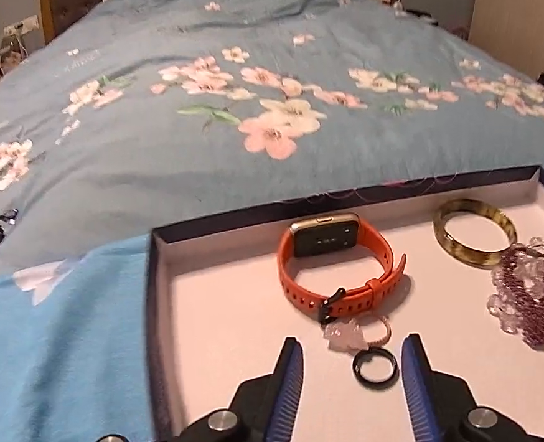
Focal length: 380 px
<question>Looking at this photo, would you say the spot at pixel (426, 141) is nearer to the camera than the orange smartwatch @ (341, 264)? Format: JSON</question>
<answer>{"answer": false}</answer>
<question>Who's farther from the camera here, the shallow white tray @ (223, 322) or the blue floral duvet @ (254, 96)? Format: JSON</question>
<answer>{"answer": "blue floral duvet"}</answer>
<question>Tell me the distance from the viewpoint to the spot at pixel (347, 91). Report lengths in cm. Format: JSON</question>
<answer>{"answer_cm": 68.4}</answer>
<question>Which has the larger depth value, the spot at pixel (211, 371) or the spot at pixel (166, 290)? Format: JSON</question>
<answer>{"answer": "spot at pixel (166, 290)"}</answer>
